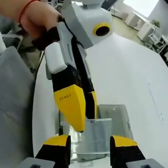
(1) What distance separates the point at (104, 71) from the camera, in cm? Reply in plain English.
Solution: From the viewpoint of this photo, the point at (104, 71) is 46.1cm away.
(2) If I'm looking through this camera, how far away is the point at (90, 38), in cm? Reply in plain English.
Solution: The point at (90, 38) is at a depth of 15.1cm.
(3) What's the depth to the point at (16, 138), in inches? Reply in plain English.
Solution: The camera sees the point at (16, 138) at a depth of 8.0in.
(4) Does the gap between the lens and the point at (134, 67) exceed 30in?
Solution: no
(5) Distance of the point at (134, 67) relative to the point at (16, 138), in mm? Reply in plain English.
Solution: Straight-line distance, the point at (16, 138) to the point at (134, 67): 657mm.
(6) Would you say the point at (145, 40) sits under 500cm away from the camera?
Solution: yes
